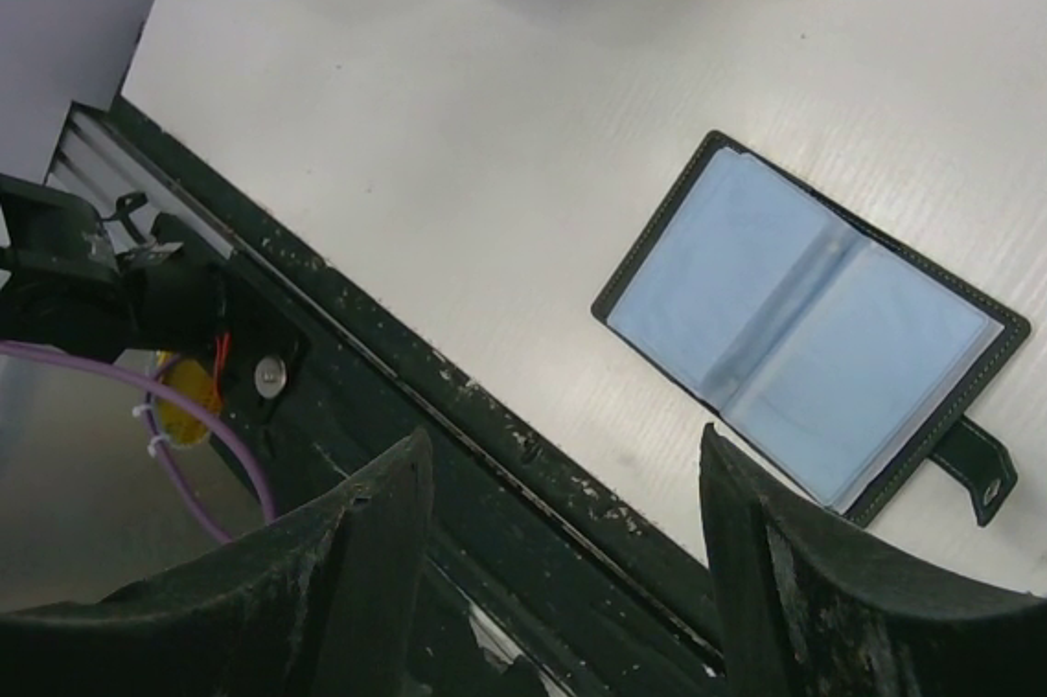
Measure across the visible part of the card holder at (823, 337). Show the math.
Physical size ≈ 18.4 cm
Edges: (641, 237), (1013, 467)
Size in pixels = √((1013 − 641)² + (467 − 237)²) = 437 px
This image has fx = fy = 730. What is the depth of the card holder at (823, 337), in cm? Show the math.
Depth = focal length × physical size ÷ size in pixels = 730 × 18.4 ÷ 437 = 30.7 cm
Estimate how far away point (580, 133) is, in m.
0.370
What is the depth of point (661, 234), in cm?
33.9
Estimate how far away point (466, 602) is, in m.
0.385
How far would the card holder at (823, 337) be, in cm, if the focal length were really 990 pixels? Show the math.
Depth = focal length × physical size ÷ size in pixels = 990 × 18.4 ÷ 437 = 41.7 cm
